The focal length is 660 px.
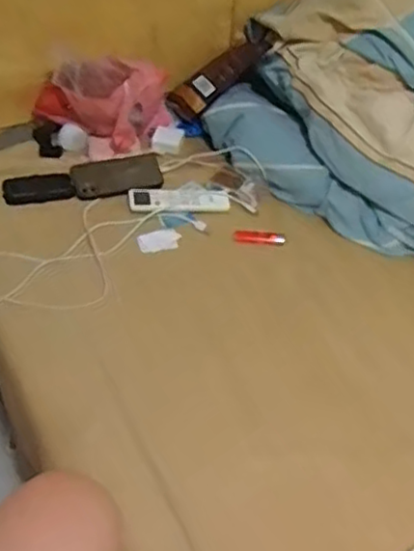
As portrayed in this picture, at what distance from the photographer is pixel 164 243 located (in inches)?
40.98

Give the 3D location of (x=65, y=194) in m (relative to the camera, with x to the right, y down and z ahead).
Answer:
(-0.225, -0.128, 1.076)

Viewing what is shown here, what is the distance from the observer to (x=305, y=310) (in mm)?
960

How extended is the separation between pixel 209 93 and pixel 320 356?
0.52 meters

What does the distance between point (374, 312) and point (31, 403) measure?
0.51m

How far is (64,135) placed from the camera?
115.2 centimetres

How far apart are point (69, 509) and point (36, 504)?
3.7 cm

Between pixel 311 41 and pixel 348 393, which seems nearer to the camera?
pixel 348 393

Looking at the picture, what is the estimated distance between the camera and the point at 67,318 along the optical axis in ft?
3.09

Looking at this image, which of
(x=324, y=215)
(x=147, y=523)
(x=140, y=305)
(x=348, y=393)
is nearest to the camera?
(x=147, y=523)

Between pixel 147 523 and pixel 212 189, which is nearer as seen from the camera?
pixel 147 523

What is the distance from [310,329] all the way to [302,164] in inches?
11.78

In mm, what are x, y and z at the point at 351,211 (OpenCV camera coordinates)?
(235, -103, 1067)

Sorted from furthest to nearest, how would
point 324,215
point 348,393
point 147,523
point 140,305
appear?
1. point 324,215
2. point 140,305
3. point 348,393
4. point 147,523

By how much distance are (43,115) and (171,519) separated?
0.71 meters

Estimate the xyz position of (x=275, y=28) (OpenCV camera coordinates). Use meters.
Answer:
(0.118, -0.423, 1.142)

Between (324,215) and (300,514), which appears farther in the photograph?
(324,215)

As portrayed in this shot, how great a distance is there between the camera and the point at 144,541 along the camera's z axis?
695 millimetres

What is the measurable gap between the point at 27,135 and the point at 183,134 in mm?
272

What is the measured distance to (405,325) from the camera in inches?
37.25

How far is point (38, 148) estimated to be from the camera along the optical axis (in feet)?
3.81

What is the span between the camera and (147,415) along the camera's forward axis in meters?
0.90

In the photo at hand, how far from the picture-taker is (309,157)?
1.09 m
